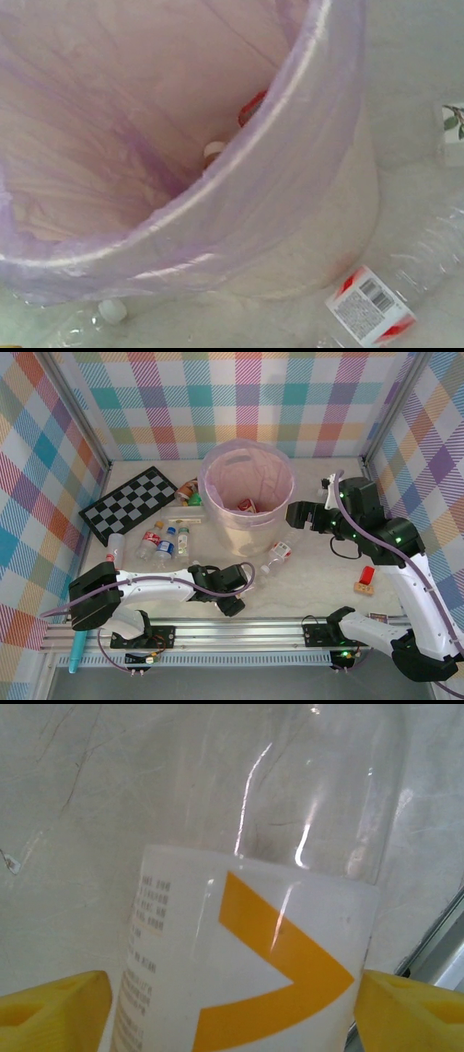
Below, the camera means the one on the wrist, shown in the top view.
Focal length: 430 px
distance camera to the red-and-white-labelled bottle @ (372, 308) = 13 in
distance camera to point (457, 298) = 15 in
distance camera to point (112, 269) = 7 in
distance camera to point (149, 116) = 17 in
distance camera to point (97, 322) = 21 in
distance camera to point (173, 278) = 8 in
